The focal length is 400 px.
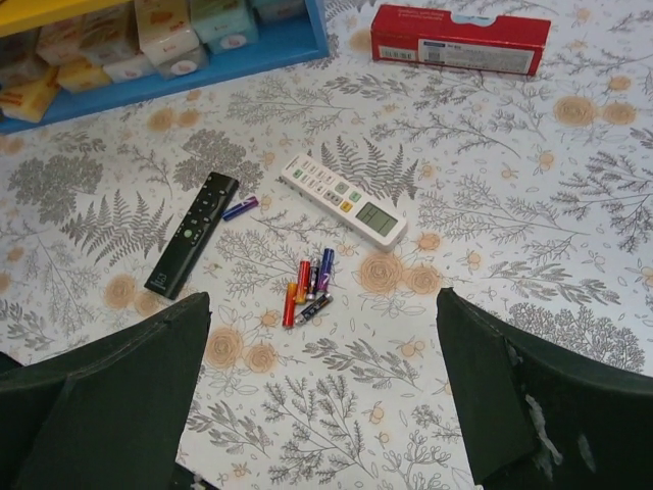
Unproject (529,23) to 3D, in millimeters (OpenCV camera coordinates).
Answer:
(209, -233, 411)

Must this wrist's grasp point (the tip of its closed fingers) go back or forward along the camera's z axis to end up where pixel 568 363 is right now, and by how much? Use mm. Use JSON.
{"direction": "back", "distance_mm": 67}

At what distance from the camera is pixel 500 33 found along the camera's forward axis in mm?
414

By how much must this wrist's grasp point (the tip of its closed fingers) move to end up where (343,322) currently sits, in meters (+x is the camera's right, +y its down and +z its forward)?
(0.017, 0.050, 0.231)

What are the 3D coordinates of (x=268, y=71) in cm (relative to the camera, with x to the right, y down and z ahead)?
(-7.7, -23.4, 52.6)

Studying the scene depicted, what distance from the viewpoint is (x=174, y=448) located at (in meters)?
0.115

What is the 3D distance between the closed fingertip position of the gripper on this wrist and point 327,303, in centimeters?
23.9

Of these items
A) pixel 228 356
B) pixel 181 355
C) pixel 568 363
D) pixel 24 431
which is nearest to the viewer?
pixel 24 431

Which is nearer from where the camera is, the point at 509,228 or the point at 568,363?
the point at 568,363

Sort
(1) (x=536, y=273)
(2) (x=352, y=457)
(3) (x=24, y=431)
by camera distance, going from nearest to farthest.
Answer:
(3) (x=24, y=431) → (2) (x=352, y=457) → (1) (x=536, y=273)

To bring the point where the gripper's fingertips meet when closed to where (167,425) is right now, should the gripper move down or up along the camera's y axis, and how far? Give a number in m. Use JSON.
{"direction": "down", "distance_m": 0.029}

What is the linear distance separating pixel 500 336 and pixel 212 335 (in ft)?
1.145

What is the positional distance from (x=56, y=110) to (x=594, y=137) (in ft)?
2.253

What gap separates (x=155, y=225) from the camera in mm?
470

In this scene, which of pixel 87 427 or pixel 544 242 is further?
pixel 544 242

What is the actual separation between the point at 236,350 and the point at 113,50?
42.5cm

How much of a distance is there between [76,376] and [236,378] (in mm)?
328

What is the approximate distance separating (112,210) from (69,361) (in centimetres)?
46.7

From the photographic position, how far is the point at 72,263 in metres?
0.475

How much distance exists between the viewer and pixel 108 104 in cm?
55.9

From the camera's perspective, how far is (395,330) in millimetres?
367

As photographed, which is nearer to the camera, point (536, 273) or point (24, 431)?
point (24, 431)

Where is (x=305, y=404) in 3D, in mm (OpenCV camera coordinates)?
(-19, 140, 360)

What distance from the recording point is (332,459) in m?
0.338

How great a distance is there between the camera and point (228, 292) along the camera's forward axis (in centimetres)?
41.7

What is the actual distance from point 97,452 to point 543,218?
1.301 feet

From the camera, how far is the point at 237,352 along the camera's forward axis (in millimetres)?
391
